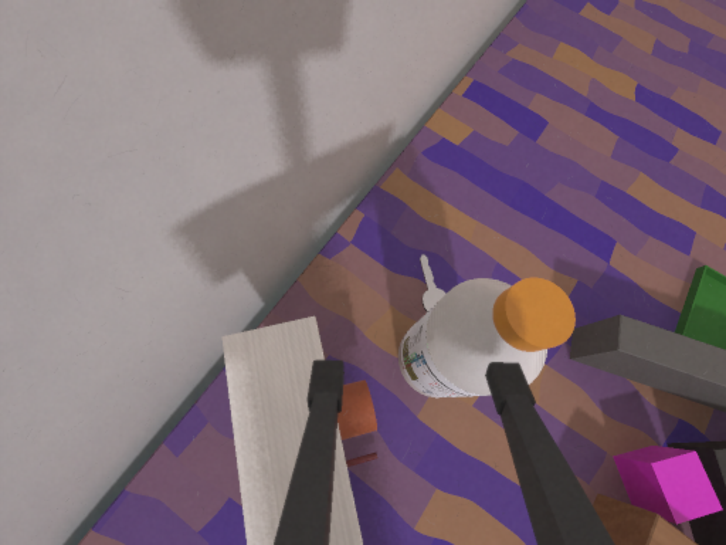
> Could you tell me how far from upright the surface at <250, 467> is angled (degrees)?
90
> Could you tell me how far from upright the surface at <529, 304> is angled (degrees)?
90
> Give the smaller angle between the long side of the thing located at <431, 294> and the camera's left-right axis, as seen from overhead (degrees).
79
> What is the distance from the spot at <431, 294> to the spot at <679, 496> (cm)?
22.0
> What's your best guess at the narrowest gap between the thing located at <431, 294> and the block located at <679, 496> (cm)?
17.3
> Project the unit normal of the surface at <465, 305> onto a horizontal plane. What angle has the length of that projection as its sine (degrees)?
60
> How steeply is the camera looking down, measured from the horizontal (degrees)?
70
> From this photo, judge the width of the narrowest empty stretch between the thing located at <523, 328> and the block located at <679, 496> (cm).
12.7
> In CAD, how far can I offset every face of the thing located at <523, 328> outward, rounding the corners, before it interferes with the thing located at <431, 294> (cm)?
0.5
